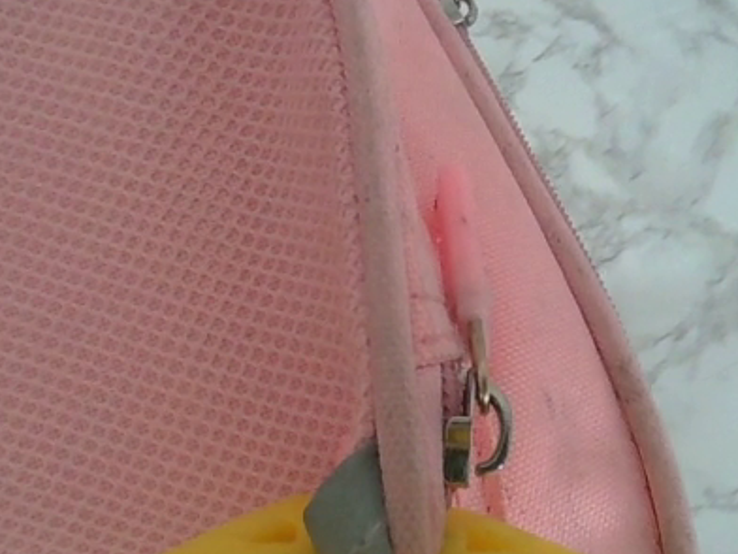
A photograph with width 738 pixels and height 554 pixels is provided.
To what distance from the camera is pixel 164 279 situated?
0.13 m

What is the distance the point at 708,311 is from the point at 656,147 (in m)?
0.10

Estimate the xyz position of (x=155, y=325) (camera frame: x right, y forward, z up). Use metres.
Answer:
(-0.037, 0.126, -0.008)

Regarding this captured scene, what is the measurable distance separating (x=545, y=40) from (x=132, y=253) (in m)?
0.31

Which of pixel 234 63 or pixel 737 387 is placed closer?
pixel 234 63

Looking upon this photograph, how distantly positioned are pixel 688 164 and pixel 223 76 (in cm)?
38.4

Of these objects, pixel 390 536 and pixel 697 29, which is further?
pixel 697 29

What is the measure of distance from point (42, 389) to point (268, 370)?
0.134 feet

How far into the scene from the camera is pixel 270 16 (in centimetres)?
12.0

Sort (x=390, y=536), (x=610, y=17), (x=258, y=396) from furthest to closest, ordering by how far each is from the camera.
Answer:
(x=610, y=17) → (x=258, y=396) → (x=390, y=536)

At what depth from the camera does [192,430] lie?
0.12 m

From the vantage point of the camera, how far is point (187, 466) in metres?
0.12

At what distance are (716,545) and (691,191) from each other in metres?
0.21

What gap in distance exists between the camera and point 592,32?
0.40 m

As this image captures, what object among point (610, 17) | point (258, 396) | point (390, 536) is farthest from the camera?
point (610, 17)

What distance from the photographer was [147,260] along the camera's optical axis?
0.13 m

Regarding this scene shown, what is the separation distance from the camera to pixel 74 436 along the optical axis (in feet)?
0.41

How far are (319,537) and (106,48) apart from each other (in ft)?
0.31

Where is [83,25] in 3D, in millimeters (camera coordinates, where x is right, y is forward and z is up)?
(-49, 129, 43)

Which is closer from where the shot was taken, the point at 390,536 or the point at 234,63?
the point at 390,536

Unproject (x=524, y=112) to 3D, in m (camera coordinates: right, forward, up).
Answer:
(0.078, 0.372, 0.082)

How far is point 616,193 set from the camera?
1.329ft

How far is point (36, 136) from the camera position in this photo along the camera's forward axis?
13.1cm
